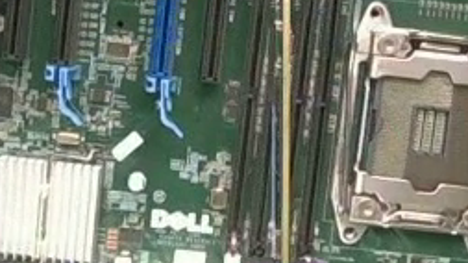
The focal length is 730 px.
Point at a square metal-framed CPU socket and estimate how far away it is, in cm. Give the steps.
Position in the image: (428, 134)
Endpoints: (418, 228), (438, 34)
Apparent size = √((438 − 418)² + (228 − 34)²) = 195 px
True size ≈ 8.2 cm
Depth = focal length × true size ÷ apparent size = 730 × 8.2 ÷ 195 = 30.7 cm
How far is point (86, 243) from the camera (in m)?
0.302
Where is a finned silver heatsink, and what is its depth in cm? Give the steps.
Position in the image: (43, 210)
Endpoints: (39, 262), (49, 154)
Apparent size = √((49 − 39)² + (262 − 154)²) = 108 px
True size ≈ 4.5 cm
Depth = focal length × true size ÷ apparent size = 730 × 4.5 ÷ 108 = 30.4 cm
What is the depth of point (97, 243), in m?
0.307
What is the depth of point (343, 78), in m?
0.308
